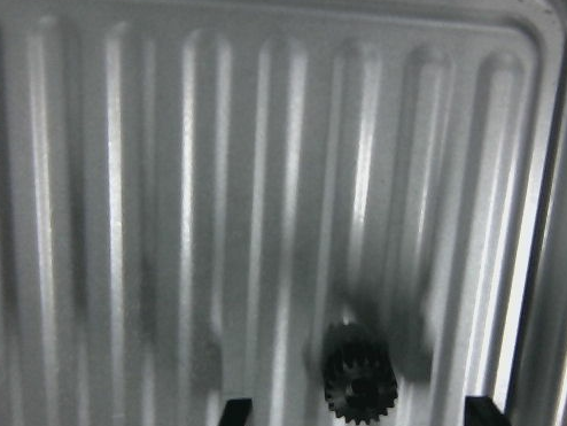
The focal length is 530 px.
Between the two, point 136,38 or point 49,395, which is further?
point 49,395

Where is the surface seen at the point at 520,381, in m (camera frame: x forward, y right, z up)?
(0.161, 0.074, -0.053)

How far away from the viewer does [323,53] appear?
146mm

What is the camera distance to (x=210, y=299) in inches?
6.33

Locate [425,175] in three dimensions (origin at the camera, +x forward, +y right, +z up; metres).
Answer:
(0.151, 0.041, 0.011)

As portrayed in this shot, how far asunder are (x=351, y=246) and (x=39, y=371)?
10.3 centimetres

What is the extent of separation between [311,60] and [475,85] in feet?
0.15

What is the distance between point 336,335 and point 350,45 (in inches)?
3.33

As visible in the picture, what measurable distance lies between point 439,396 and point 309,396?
0.134 feet

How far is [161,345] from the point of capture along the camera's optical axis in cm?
16.4

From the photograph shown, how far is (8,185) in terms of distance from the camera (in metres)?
0.16

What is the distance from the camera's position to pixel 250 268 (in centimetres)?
15.9

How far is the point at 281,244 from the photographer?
157 millimetres

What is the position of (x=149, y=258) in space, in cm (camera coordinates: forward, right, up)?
(15.9, -3.9, -1.4)

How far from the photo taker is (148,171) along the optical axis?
0.15 m

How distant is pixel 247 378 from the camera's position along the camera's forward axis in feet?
0.54

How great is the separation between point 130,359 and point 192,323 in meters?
0.02

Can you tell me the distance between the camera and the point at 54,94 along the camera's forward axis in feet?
0.50
